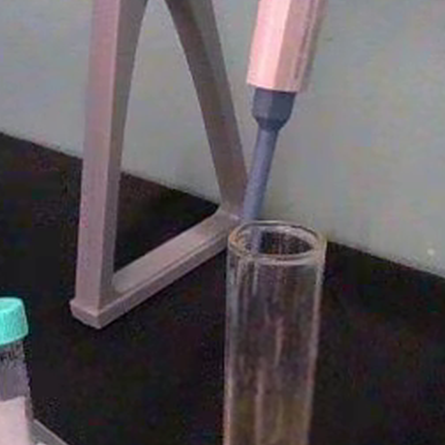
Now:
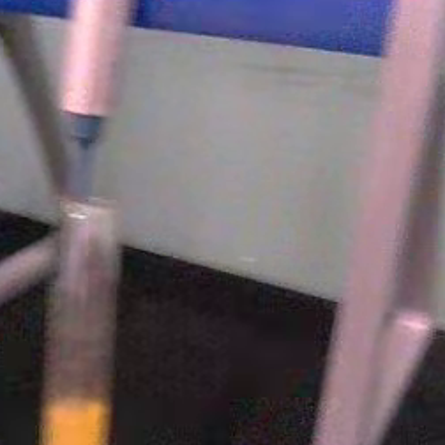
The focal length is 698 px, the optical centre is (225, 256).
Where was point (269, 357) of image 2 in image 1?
out of view
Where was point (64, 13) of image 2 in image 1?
out of view
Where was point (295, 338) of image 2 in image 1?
out of view
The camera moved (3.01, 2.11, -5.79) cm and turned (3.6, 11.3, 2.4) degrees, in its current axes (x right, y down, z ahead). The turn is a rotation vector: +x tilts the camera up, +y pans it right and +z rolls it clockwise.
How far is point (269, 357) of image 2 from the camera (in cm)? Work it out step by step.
In image 1: out of view, so can't triangulate
Depth by eye ≈ 44.6 cm
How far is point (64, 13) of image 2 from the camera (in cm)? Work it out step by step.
In image 1: out of view, so can't triangulate
Depth by eye ≈ 37.5 cm
